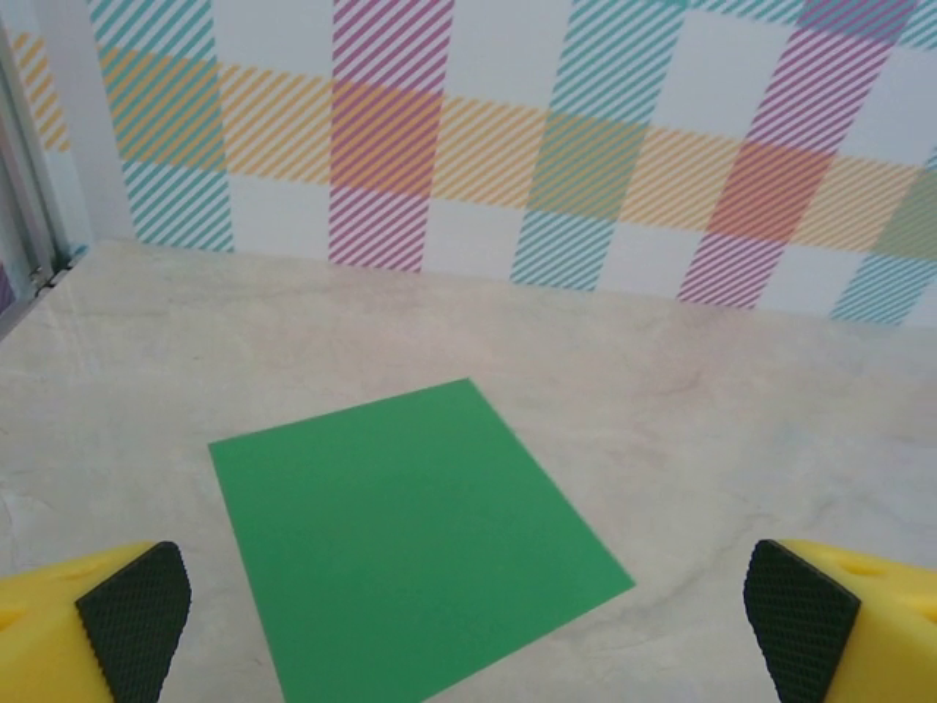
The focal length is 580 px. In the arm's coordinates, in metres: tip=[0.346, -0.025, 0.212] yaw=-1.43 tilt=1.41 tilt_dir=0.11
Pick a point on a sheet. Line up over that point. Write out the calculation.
Sheet: at (417, 535)
Spot straight below the gripper: below the image
Gap right in the image: about 0.006 m
Gap up in the image: about 0.152 m
Image right, in the arm's axes = (cos(yaw), sin(yaw)) = (cos(-1.43), sin(-1.43)) = (0.140, -0.990)
Image up, in the arm's axes = (-sin(yaw), cos(yaw)) = (0.990, 0.140)
Move = gap right * image right + gap up * image up = 0.006 * (0.140, -0.990) + 0.152 * (0.990, 0.140) = (0.151, 0.015) m
New position = tip + move = (0.346, -0.025) + (0.151, 0.015) = (0.497, -0.010) m
Distance to move = sqrt(0.151^2 + 0.015^2) = 0.152 m
Already lined up (within 0.02 m)? 0.152 >= 0.02, so no
